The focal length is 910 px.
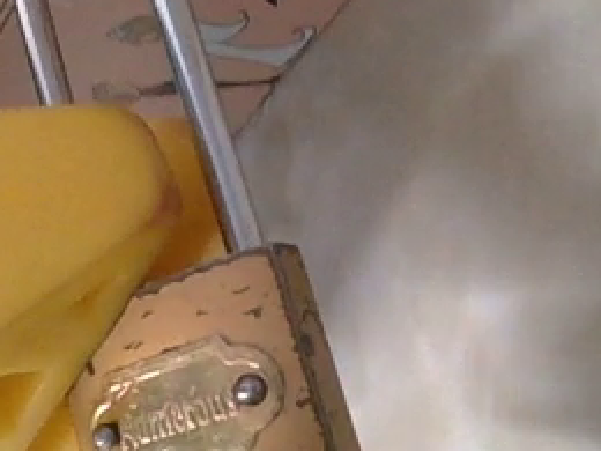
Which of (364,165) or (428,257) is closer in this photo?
(428,257)

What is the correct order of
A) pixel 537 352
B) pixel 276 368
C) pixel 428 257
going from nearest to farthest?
1. pixel 276 368
2. pixel 537 352
3. pixel 428 257

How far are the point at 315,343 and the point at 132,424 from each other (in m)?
0.021

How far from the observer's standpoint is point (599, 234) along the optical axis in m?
0.107

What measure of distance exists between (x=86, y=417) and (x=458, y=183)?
65 mm

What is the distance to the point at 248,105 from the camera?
0.207m

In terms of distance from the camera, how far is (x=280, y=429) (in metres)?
0.088

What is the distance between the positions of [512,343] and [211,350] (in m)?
0.048

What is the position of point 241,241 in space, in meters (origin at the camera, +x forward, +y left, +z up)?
(0.097, 0.006, -0.002)

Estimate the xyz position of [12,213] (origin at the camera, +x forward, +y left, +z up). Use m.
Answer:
(0.082, 0.026, 0.001)

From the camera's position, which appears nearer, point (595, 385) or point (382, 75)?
point (595, 385)

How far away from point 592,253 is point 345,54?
7.5 cm

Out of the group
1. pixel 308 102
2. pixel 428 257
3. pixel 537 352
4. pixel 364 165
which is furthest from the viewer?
pixel 308 102

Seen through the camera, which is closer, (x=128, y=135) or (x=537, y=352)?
(x=128, y=135)

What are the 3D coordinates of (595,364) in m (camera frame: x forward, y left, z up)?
(0.107, -0.034, -0.016)

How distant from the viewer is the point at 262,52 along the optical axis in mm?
182

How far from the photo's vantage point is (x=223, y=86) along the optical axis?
0.195m

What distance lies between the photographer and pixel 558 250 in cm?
11.3

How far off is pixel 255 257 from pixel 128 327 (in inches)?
0.62

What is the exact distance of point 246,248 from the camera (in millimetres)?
95

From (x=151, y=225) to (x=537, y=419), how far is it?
0.186 feet

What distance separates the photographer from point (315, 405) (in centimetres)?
8.7

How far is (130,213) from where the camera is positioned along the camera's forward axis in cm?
9.0
